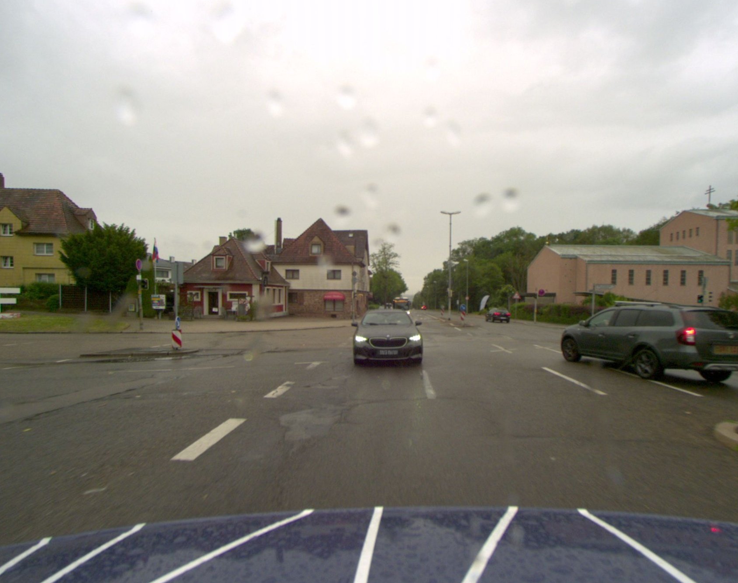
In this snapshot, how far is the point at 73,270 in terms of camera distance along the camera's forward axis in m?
28.9

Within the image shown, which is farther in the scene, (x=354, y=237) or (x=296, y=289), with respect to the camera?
(x=354, y=237)

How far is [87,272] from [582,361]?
30.7 m

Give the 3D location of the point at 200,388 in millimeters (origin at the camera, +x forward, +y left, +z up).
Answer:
(8457, 3566, -2069)

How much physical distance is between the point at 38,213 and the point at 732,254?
8859cm

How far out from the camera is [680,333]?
285 inches

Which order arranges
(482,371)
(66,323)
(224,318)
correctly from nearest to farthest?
(482,371)
(66,323)
(224,318)

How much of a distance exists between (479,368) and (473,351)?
359cm

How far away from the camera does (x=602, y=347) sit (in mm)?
9069

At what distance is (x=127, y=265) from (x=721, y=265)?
74285 mm

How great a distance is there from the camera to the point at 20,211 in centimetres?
3629

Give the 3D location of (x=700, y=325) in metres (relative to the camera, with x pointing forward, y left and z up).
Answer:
(7.10, -6.11, -0.63)

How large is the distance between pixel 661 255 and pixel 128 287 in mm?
67965

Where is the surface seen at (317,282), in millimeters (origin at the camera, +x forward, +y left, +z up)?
(44017, 5591, 916)

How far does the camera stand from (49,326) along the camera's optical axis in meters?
21.5

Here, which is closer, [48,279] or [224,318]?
[224,318]

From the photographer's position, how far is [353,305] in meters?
43.9

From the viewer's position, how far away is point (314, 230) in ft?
155

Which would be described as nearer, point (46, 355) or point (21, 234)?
point (46, 355)

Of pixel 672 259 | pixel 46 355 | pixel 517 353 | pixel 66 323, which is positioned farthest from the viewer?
pixel 672 259

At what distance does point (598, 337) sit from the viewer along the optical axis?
925 centimetres

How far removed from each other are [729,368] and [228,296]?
111 ft

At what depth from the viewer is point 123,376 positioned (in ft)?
32.3
